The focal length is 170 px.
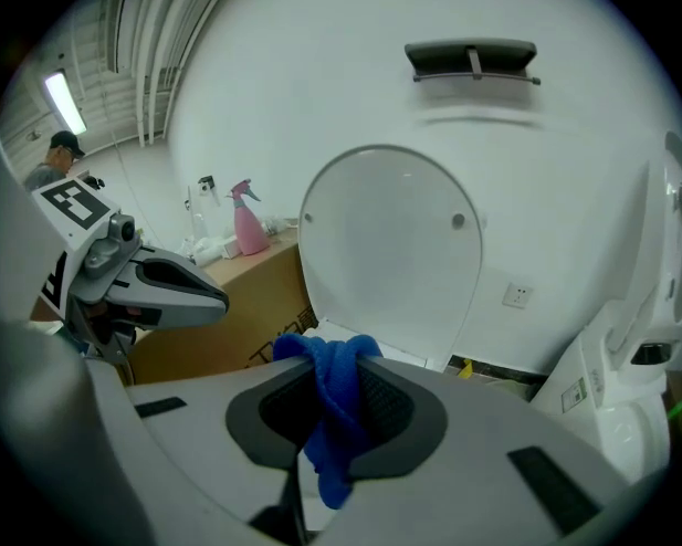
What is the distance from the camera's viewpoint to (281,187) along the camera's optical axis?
0.721 meters

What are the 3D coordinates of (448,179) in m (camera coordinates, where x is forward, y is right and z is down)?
(0.174, 0.136, -0.119)

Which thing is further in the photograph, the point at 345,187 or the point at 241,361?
the point at 241,361

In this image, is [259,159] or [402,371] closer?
[402,371]

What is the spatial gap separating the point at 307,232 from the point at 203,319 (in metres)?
0.277

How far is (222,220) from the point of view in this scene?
133.4 centimetres

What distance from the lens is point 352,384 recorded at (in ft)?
0.287

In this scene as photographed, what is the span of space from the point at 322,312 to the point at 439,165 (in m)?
0.425

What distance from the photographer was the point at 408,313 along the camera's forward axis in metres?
0.292

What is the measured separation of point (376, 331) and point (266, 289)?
273 mm

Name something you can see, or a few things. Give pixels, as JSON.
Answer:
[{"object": "cloth", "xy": [334, 417]}]

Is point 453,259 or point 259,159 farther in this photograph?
point 259,159

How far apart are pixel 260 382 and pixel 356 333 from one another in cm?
37.5

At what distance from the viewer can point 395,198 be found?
228mm

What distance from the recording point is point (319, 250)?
36.5cm

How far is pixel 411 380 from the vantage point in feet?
0.220

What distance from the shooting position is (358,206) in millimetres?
269

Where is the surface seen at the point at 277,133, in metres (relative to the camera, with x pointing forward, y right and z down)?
(0.575, -0.275, -0.607)
